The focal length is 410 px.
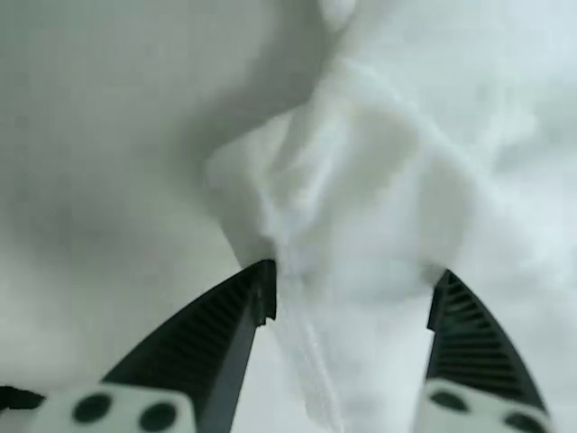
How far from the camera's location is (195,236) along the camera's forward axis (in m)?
0.132

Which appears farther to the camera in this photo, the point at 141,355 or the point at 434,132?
the point at 434,132

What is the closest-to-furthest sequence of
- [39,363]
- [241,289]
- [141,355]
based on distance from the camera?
[141,355], [241,289], [39,363]

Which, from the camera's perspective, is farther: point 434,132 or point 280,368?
point 280,368

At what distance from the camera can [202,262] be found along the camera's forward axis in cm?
13.6

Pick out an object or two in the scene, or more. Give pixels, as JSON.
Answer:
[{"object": "shirt", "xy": [361, 207]}]

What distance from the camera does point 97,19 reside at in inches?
3.98

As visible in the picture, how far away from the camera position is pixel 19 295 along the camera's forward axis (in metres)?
0.143

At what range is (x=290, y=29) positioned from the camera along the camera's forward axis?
104 millimetres

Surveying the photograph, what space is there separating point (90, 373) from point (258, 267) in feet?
0.286

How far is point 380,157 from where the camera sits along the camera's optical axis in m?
0.126

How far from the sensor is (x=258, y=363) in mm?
159

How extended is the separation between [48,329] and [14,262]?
0.094 ft

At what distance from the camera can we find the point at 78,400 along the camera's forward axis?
7.3 centimetres

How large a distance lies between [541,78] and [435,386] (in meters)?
0.087

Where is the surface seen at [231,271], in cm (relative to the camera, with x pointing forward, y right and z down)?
(13.8, -2.2, 1.9)

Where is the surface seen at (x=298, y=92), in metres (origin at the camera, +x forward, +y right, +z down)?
(0.114, 0.001, -0.035)

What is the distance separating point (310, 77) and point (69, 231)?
0.090 metres
